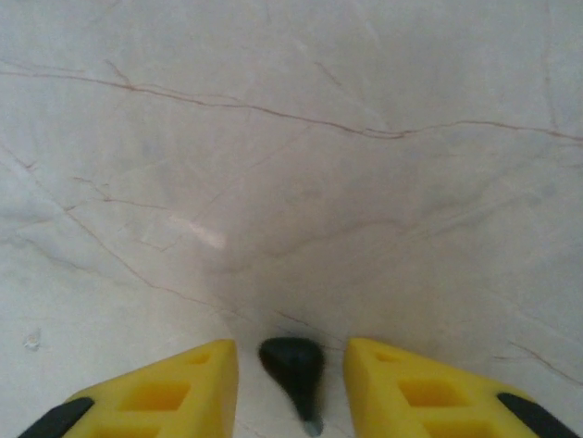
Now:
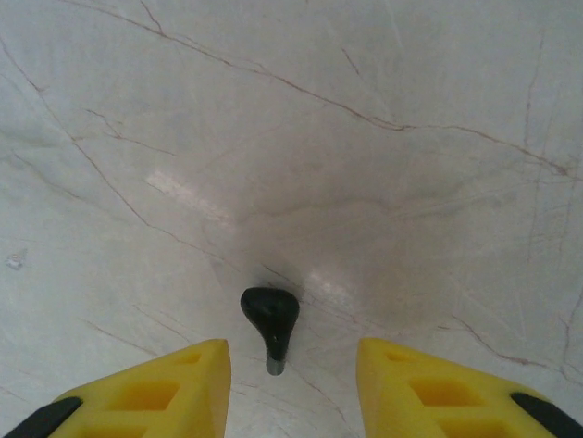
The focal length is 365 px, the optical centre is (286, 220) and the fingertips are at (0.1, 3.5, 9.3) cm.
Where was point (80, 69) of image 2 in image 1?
[61, 139]
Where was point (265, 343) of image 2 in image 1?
[294, 402]
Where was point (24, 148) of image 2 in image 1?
[23, 227]
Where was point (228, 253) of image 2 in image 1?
[238, 304]
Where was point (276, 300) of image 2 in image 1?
[296, 348]
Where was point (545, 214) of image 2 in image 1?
out of view
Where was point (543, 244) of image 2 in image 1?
out of view
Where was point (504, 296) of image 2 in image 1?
[571, 311]
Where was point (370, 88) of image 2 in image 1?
[356, 98]
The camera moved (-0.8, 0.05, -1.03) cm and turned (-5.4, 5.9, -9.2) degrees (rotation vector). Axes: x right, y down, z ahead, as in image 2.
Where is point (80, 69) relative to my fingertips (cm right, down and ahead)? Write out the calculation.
Same point in image 1: (61, 139)
Lens distortion: small
Without the rotation = (61, 139) rotated by (5.4, -5.9, 9.2) degrees = (18, 52)
Parallax in x = 18 - 80 = -62 px
Pixels from centre = 18 - 286 = -268 px
Depth = (focal length * move right - pixels from centre * move ahead) / parallax = (365 * (-0.8) - (-268) * (-1.03)) / (-62) = (-292 - 276.04) / (-62) = -568.04 / (-62) = 9.2 cm
Right of the camera = (x - centre x) * depth / focal length = (80 - 286) * 9.2 / 365 = -5.2 cm
Down from the camera = (y - centre y) * depth / focal length = (69 - 220) * 9.2 / 365 = -3.8 cm
Offset = (right, down, depth) - fingertips = (-5.2, -3.8, 9.2) - (0.1, 3.5, 9.3) = (-5.3, -7.3, -0.1) cm
Is that point where the fingertips would close? no
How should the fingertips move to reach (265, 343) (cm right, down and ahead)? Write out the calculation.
Same point in image 1: (294, 402)
Lens distortion: small
Without the rotation = (294, 402) rotated by (5.4, -5.9, 9.2) degrees = (231, 358)
Parallax in x = 231 - 265 = -34 px
Pixels from centre = 231 - 286 = -55 px
Depth = (focal length * move right - pixels from centre * move ahead) / parallax = (365 * (-0.8) - (-55) * (-1.03)) / (-34) = (-292 - 56.65) / (-34) = -348.65 / (-34) = 10.3 cm
Right of the camera = (x - centre x) * depth / focal length = (265 - 286) * 10.3 / 365 = -0.6 cm
Down from the camera = (y - centre y) * depth / focal length = (343 - 220) * 10.3 / 365 = 3.5 cm
Offset = (right, down, depth) - fingertips = (-0.6, 3.5, 10.3) - (0.1, 3.5, 9.3) = (-0.7, 0.0, 1.0) cm
Is that point where the fingertips would close? maybe
